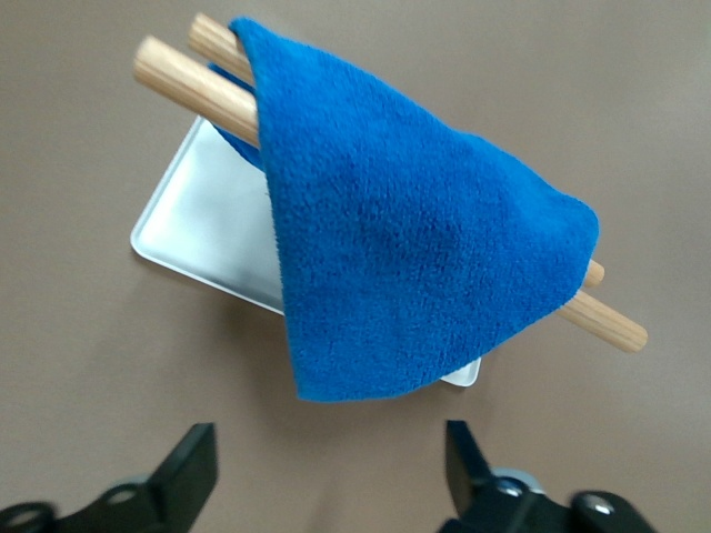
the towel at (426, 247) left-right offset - 1.4 inches to the right
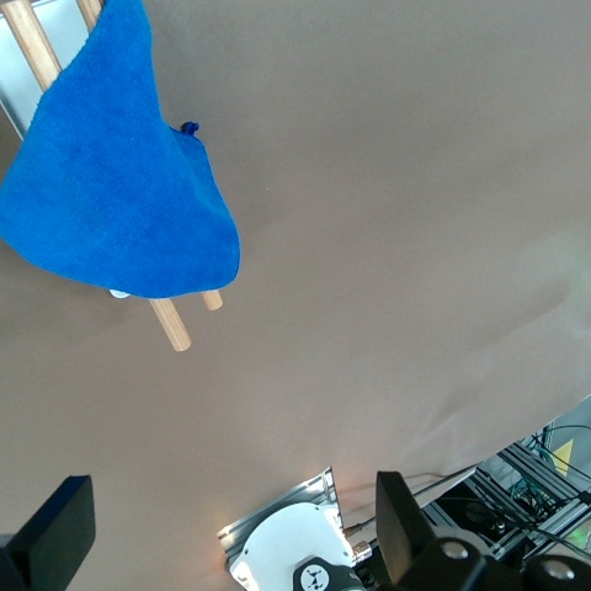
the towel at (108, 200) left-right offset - 3.3 inches to the left
